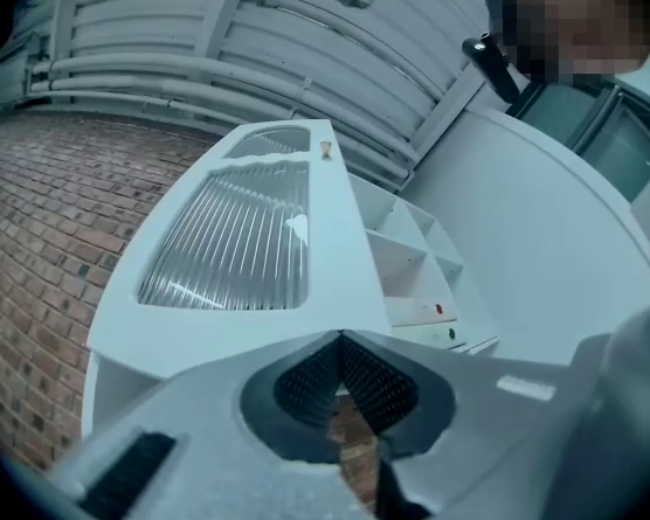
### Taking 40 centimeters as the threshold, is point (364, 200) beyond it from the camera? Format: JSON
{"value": true}

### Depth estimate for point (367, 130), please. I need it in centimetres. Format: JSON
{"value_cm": 95.4}

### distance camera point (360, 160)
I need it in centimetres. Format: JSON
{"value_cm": 117.2}

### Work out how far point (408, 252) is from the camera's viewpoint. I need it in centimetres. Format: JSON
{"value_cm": 52.8}

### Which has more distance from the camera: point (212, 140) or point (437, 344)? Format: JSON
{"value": "point (212, 140)"}

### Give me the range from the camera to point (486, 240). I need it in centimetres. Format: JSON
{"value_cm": 79.1}

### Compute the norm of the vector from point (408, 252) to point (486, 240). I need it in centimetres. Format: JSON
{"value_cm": 72.5}

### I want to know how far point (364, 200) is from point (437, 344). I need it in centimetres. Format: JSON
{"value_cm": 60.2}

